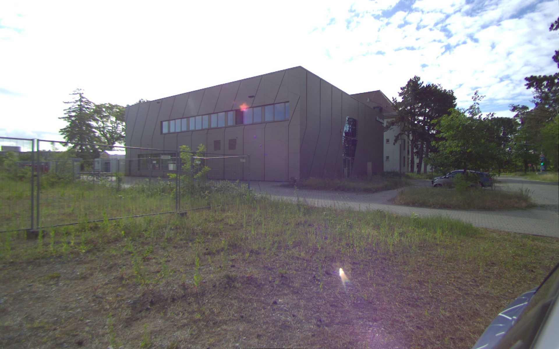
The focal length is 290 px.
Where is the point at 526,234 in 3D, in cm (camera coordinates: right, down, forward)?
(599, 145, 691)

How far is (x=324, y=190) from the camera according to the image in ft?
59.0

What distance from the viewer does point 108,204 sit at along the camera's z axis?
10487 millimetres

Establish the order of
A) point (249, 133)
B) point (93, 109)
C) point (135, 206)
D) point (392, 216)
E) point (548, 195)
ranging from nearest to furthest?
point (392, 216)
point (135, 206)
point (548, 195)
point (249, 133)
point (93, 109)

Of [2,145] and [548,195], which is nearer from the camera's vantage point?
[2,145]

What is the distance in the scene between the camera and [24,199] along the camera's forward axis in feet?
40.3

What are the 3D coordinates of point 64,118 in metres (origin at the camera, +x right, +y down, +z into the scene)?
(-57.05, -13.66, 78.18)

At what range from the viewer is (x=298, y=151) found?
25.4 meters

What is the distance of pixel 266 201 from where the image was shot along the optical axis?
34.6ft

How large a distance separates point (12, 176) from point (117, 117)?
5278 cm

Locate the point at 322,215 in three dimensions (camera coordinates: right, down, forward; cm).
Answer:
(144, 130, 890)

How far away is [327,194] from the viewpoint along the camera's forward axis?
15.7 metres

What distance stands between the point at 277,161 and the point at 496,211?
18098mm

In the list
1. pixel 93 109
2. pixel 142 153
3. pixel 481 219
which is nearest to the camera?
pixel 481 219

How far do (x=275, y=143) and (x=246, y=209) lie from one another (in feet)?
59.9

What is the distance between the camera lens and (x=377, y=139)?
145 feet

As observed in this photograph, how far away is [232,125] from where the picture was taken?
98.0 ft

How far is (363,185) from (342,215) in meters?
10.4

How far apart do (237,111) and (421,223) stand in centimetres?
2749

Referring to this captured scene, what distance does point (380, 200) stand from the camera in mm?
13062

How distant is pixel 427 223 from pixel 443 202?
494cm

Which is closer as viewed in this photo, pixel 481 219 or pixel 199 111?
pixel 481 219

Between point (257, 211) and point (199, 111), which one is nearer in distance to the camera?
point (257, 211)
